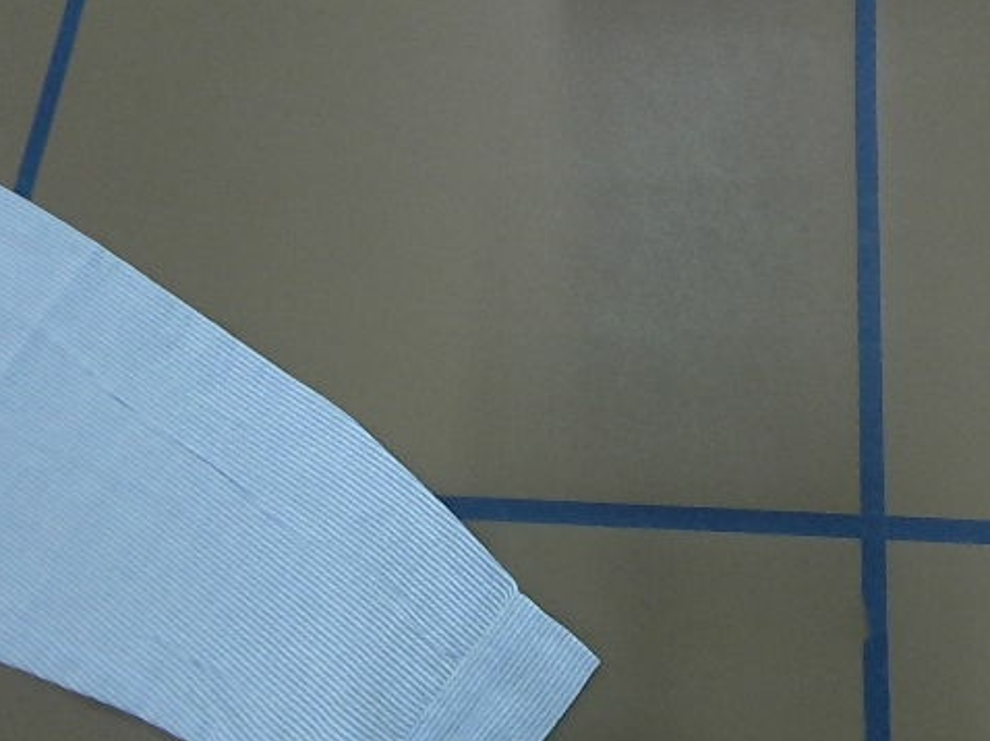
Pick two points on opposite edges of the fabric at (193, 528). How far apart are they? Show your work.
Actual size ≈ 15.2 cm
Opposite edges: (84, 693), (293, 380)
Apparent size = √((293 − 84)² + (693 − 380)²) = 376 px
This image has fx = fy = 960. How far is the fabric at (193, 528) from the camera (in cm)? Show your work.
Depth = focal length × actual size ÷ apparent size = 960 × 15.2 ÷ 376 = 38.8 cm
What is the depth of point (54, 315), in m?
0.438
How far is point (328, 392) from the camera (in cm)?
42.1
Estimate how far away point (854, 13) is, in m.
0.463
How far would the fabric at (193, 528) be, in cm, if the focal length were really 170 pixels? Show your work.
Depth = focal length × actual size ÷ apparent size = 170 × 15.2 ÷ 376 = 6.9 cm
